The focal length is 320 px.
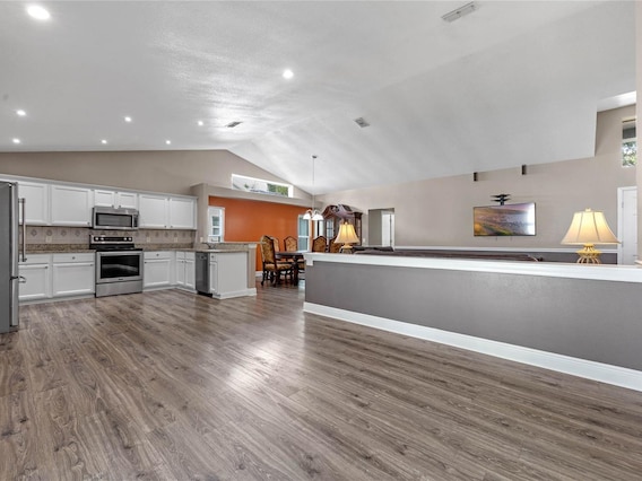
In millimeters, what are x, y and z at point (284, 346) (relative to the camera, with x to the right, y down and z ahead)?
(-342, 1007, 3058)

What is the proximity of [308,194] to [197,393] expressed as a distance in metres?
8.52

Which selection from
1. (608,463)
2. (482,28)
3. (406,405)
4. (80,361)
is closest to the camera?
(608,463)

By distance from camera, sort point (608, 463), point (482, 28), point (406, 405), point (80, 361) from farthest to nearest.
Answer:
point (482, 28) > point (80, 361) > point (406, 405) > point (608, 463)

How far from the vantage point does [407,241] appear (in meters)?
8.41

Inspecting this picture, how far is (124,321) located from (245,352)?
2.08 metres

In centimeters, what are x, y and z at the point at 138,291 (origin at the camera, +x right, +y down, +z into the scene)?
(-336, 95, 606)

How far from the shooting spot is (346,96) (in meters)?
4.90

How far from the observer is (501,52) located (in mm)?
3902

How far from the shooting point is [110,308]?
478cm

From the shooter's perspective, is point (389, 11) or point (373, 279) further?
point (373, 279)

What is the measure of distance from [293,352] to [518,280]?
2058 mm

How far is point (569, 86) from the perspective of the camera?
4.35m

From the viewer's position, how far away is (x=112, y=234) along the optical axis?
632cm

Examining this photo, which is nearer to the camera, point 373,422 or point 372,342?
point 373,422

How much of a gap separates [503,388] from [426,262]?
4.48ft

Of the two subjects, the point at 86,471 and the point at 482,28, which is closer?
the point at 86,471

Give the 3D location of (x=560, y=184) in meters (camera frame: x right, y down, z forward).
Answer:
(4.80, -1.12, 6.18)

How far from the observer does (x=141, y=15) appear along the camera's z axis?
243 cm

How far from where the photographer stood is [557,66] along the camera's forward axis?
4.03 m

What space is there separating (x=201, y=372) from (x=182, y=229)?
5.43 metres

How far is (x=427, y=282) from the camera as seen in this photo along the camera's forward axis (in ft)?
10.6

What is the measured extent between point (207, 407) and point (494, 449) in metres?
1.59
